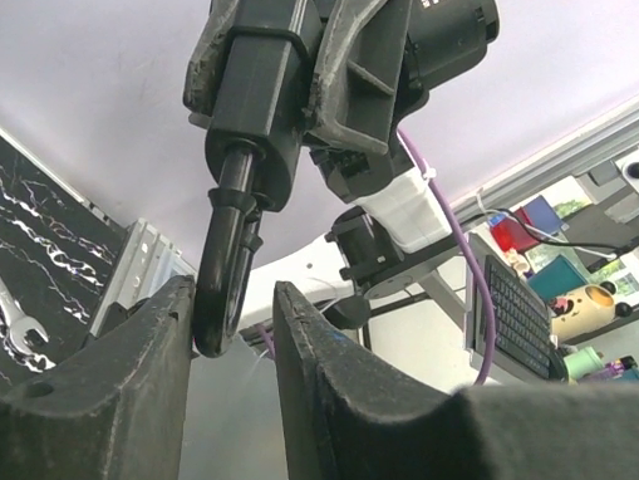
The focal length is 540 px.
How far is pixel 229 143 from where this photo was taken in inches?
5.60

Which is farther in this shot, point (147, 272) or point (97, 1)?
point (147, 272)

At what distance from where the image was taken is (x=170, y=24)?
2.209 feet

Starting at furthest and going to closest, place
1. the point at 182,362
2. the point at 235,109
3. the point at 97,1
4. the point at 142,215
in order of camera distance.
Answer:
the point at 142,215
the point at 97,1
the point at 235,109
the point at 182,362

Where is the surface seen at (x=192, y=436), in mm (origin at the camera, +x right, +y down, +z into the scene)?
(-174, 268, 731)

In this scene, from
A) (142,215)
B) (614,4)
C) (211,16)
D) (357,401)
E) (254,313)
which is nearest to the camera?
(357,401)

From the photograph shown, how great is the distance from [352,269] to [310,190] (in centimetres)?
29.1

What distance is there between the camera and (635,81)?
766 mm

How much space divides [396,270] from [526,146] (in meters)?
0.364

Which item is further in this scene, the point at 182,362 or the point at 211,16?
the point at 211,16

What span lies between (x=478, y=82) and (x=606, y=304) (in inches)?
95.87

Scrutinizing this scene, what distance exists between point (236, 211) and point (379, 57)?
4.12 inches

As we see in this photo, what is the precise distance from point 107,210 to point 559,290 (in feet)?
8.796

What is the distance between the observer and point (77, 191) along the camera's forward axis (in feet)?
2.623

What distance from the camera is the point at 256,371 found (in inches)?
37.19

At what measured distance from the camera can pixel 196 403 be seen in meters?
0.771

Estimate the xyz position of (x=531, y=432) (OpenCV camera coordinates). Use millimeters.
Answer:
(12, 11, 34)

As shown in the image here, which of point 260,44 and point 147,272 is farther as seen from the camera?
point 147,272

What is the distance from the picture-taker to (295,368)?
9.1 cm

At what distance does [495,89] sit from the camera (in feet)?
2.495

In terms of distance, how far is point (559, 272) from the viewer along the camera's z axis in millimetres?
3092

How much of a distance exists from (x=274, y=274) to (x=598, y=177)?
0.500 metres

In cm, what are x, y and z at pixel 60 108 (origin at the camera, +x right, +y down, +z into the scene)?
(-37.3, -19.0, 73.3)
